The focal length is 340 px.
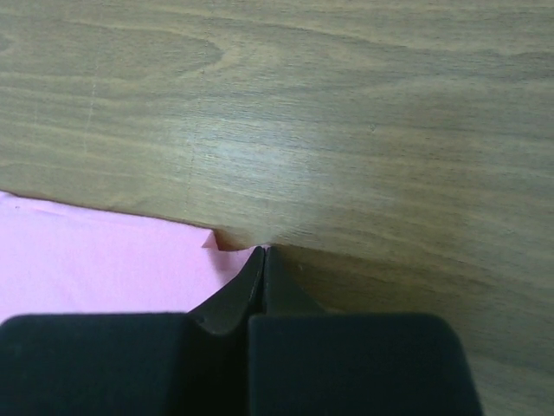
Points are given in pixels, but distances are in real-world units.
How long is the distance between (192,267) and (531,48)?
16.2 cm

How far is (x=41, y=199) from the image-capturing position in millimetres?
209

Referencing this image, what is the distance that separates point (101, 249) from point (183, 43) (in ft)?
0.392

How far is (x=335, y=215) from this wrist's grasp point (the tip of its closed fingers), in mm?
34

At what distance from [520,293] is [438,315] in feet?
0.095

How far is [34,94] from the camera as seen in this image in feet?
0.674

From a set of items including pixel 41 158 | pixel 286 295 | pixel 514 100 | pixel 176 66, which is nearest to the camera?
pixel 286 295

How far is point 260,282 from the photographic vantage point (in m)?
0.104

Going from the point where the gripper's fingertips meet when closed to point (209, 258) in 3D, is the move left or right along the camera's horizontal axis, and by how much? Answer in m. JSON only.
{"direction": "left", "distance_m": 0.029}

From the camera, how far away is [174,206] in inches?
6.83

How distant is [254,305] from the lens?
0.087 metres

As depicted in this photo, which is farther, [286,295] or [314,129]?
[314,129]

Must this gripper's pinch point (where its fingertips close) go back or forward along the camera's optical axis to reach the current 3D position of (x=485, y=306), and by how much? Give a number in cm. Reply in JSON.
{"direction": "back", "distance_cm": 2.4}

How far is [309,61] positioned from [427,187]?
7.0cm

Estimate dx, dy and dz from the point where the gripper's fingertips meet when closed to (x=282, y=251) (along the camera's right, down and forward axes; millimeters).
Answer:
(7, -1, 4)

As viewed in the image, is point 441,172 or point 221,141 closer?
point 441,172

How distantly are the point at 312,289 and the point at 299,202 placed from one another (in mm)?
38

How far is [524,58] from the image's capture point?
4.49 inches

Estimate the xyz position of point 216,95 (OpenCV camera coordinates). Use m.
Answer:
(-0.029, -0.053, 0.159)

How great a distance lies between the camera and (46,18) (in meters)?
0.195

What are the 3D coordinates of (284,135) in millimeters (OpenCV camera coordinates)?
(2, -32, 148)

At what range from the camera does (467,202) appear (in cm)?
12.4

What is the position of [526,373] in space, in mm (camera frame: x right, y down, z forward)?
(90, 59, 122)

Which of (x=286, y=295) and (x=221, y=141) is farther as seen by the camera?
(x=221, y=141)

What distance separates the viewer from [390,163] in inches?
5.24

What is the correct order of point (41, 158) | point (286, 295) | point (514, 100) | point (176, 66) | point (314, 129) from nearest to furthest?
1. point (286, 295)
2. point (514, 100)
3. point (314, 129)
4. point (176, 66)
5. point (41, 158)

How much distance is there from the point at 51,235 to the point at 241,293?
0.172m
